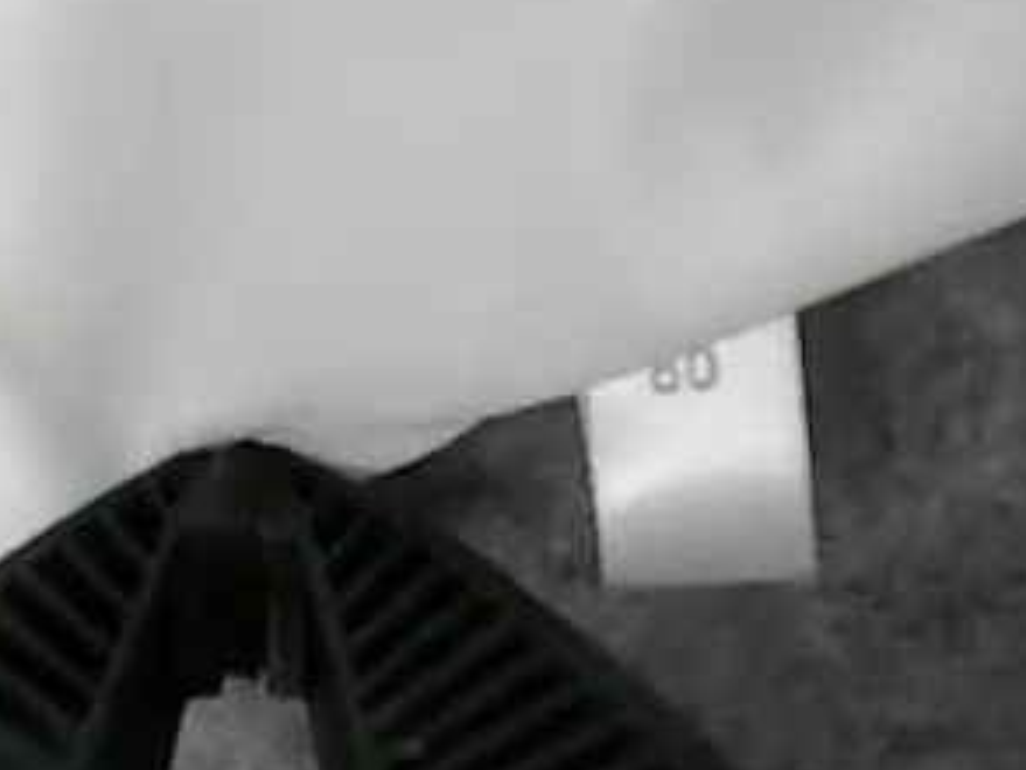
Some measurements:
What's the camera's distance to the label in cm?
=> About 12 cm.
